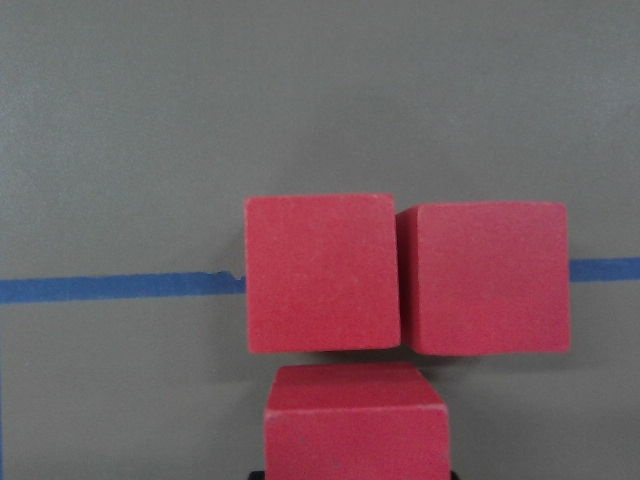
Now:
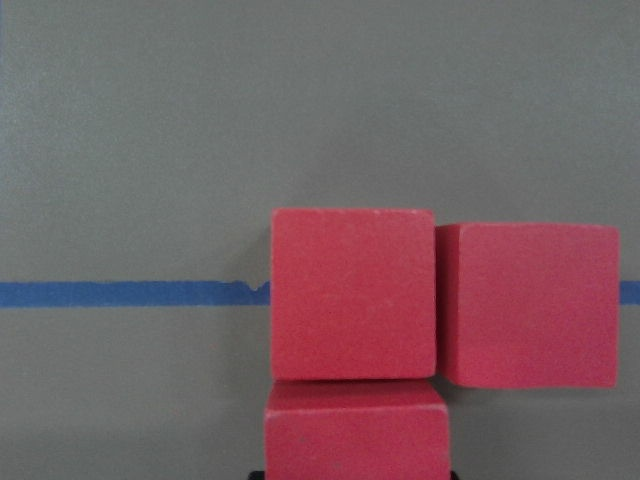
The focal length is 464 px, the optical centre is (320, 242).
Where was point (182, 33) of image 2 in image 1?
[164, 44]
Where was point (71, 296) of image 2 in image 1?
[68, 291]
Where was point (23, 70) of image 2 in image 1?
[18, 84]
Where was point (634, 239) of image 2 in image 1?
[596, 219]
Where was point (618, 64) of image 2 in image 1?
[574, 55]
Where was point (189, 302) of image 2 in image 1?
[178, 293]
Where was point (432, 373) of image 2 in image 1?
[397, 343]
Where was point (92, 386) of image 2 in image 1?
[90, 374]
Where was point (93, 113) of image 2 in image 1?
[84, 121]
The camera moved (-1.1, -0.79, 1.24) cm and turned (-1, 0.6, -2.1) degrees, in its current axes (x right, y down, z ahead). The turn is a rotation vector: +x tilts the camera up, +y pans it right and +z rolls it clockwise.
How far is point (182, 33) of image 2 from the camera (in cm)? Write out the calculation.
Match in image 1: (164, 44)
Lens distortion: small
Corrected for the turn = (164, 44) rotated by (1, -0.6, 2.1) degrees = (165, 28)
Disparity in x = 165 - 182 = -17 px
Pixels from centre = 165 - 320 = -155 px
Depth = (focal length * move right - pixels from centre * move ahead) / disparity = (464 * (-1.1) - (-155) * 1.24) / (-17) = (-510.4 - (-192.2)) / (-17) = -318.2 / (-17) = 18.7 cm
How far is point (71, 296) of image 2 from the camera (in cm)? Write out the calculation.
Match in image 1: (68, 291)
Lens distortion: small
Corrected for the turn = (68, 291) rotated by (1, -0.6, 2.1) degrees = (61, 274)
Disparity in y = 274 - 296 = -22 px
Pixels from centre = 274 - 242 = 32 px
Depth = (focal length * move down - pixels from centre * move ahead) / disparity = (464 * (-0.79) - 32 * 1.24) / (-22) = (-366.56 - 39.68) / (-22) = -406.24 / (-22) = 18.5 cm
